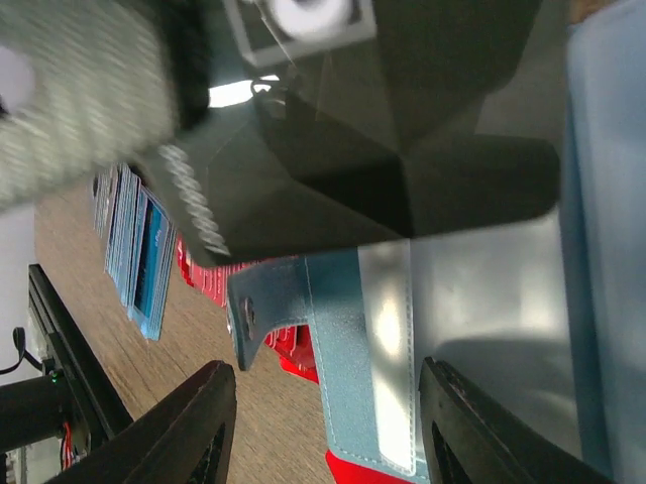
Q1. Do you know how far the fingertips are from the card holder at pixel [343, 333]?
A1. 2.0cm

